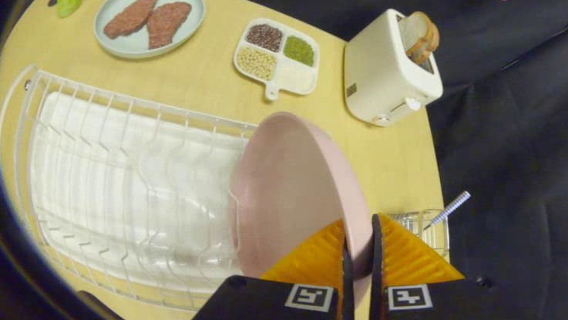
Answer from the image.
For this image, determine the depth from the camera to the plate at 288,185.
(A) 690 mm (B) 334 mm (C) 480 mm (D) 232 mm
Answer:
D
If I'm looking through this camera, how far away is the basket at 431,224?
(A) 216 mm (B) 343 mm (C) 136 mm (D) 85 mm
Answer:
B
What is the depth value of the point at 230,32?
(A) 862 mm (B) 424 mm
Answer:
B
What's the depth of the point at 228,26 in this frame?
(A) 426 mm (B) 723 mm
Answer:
A
